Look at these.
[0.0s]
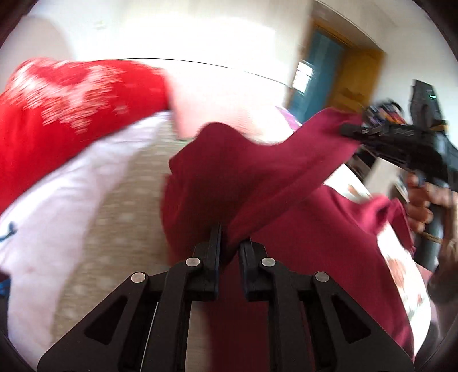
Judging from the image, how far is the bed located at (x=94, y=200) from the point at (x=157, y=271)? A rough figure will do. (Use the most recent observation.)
145 mm

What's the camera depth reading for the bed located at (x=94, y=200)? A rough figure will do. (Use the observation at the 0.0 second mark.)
205 mm

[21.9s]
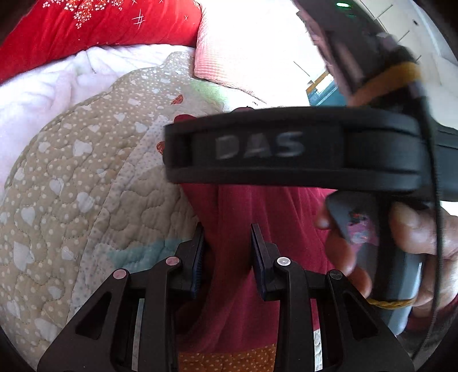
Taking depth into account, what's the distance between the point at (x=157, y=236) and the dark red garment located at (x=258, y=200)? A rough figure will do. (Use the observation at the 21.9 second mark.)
94 mm

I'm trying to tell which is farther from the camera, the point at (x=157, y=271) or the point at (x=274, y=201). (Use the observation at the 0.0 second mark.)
the point at (x=157, y=271)

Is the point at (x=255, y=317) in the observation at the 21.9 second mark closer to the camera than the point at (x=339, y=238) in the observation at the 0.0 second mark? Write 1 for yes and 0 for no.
1

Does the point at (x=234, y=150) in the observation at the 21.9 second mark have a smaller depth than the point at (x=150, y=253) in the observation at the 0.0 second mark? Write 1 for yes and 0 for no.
1

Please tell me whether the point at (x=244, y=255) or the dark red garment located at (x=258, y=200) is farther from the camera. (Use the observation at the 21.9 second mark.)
the dark red garment located at (x=258, y=200)

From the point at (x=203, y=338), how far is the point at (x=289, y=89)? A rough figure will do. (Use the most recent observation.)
505 mm

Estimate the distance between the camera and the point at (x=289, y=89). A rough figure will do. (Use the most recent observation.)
393 mm

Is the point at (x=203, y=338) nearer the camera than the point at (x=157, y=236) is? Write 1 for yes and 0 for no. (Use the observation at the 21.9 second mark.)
1

